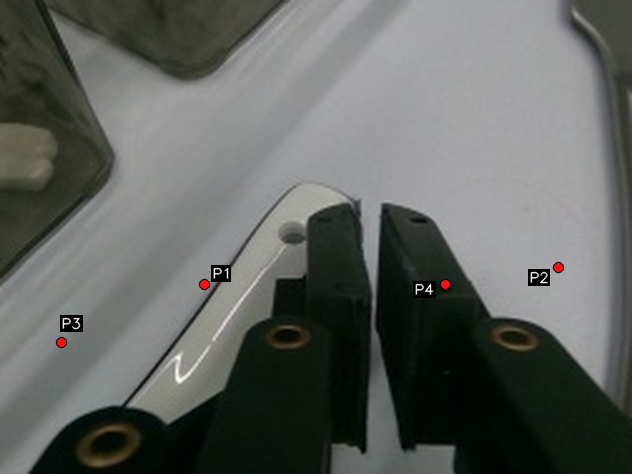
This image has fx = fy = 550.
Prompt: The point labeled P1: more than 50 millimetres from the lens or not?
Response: Yes

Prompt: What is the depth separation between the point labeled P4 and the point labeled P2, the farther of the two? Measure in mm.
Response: 50 millimetres

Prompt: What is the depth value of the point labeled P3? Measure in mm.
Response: 117 millimetres

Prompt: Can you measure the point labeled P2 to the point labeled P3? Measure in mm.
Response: 111 millimetres

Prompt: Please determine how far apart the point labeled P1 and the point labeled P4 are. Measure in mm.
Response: 65 millimetres

